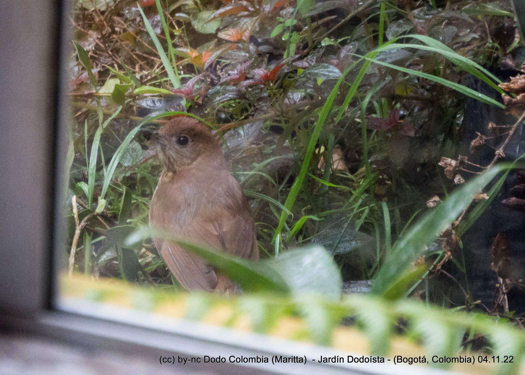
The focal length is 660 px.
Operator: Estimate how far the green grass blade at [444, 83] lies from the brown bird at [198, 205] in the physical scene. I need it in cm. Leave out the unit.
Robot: 16.4
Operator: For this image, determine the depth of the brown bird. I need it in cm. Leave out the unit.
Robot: 41.2
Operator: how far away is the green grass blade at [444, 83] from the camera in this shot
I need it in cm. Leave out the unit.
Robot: 37.5
